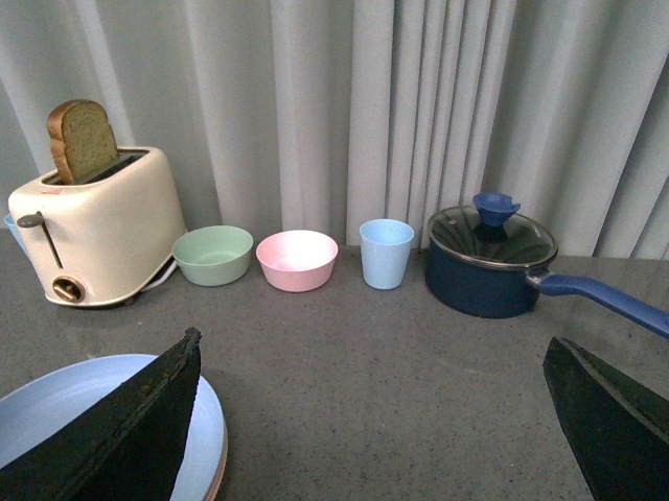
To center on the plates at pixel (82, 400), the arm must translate left.
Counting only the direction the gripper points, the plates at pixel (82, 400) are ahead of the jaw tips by 20 cm.
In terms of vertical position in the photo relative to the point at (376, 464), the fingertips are further up.
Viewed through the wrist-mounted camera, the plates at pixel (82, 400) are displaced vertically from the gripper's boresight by 25 cm down.
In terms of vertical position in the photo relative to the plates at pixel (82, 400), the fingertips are further up.
